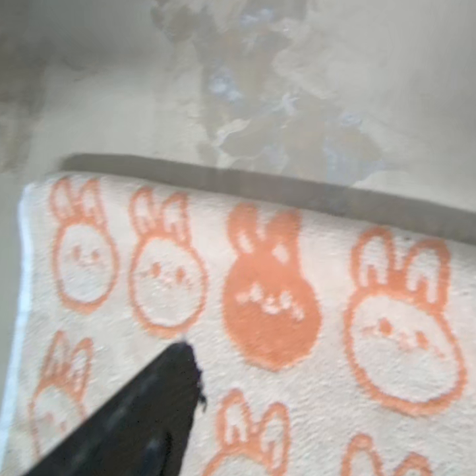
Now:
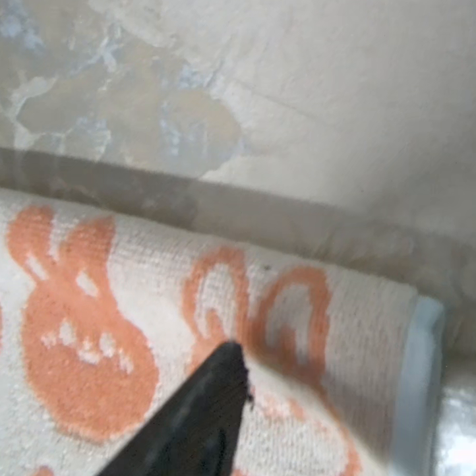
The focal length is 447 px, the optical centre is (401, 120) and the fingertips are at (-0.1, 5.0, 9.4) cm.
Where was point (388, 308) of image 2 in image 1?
out of view
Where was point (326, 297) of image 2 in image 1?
[448, 256]
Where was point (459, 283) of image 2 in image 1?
out of view
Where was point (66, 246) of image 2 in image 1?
[269, 227]
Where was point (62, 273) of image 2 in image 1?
[264, 246]
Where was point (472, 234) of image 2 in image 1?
out of view
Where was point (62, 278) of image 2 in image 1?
[262, 250]
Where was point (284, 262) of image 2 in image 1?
[417, 236]
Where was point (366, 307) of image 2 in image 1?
[475, 262]
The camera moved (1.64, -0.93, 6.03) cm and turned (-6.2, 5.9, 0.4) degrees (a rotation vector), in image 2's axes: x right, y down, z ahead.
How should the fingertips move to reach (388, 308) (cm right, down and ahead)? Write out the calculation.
Same point in image 1: out of view, so can't triangulate
Depth ≈ 9.5 cm
Right of the camera ≈ -0.3 cm
Down from the camera ≈ 3.7 cm
From the fingertips = (right, down, depth) - fingertips = (-0.3, 3.7, 9.5) - (-0.1, 5.0, 9.4) = (-0.2, -1.3, 0.1) cm
Between the fingers? maybe
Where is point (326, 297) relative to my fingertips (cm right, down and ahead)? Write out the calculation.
Same point in image 1: (448, 256)
Lens distortion: small
With the camera's turn undone = (448, 256) rotated by (6.2, -5.9, -0.4) degrees = (402, 204)
Shift in y = 204 - 297 = -93 px
Pixels from centre = 204 - 120 = 84 px
Depth = (focal length * move down - pixels from centre * move ahead) / shift = (447 * (-0.93) - 84 * 6.03) / (-93) = (-415.71 - 506.52) / (-93) = -922.23 / (-93) = 9.9 cm
Right of the camera ≈ -1.7 cm
Down from the camera ≈ 3.7 cm
From the fingertips = (right, down, depth) - fingertips = (-1.7, 3.7, 9.9) - (-0.1, 5.0, 9.4) = (-1.6, -1.3, 0.5) cm
Between the fingers? maybe
